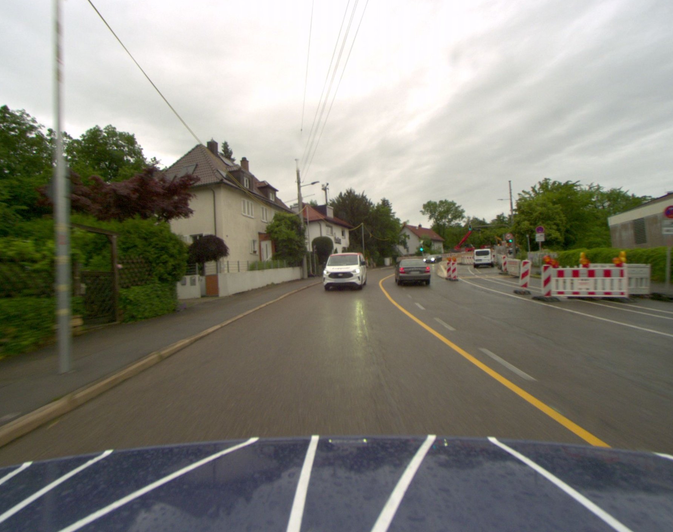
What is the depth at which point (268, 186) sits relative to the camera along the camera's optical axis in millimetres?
31253

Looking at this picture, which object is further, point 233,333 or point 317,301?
point 317,301

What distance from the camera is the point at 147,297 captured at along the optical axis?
957 centimetres

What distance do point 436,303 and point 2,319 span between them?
11.2 m

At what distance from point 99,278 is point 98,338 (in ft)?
5.07

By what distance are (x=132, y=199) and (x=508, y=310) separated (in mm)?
16824

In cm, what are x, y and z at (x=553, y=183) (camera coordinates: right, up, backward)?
(3579, 1373, -5977)

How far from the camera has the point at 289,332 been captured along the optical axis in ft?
27.1

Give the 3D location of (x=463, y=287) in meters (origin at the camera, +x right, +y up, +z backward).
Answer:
(6.22, -1.05, -17.57)

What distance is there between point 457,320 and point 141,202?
1538cm

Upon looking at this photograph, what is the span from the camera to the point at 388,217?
183 ft

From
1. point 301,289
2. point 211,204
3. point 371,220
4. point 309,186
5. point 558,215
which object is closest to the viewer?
point 301,289

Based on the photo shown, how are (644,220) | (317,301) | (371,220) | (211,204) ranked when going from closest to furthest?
(317,301), (211,204), (644,220), (371,220)

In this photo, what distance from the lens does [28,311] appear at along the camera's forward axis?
20.0ft

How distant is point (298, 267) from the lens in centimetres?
2719

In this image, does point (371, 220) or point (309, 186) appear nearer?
point (309, 186)

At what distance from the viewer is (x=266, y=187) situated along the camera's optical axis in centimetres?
3149

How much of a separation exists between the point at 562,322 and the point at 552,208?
147 ft

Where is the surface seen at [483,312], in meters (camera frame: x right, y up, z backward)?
(4.15, -1.33, -10.22)

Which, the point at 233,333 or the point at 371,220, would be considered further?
the point at 371,220

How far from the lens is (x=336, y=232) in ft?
151

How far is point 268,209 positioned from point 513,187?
3768 cm

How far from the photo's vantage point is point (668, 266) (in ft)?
45.7
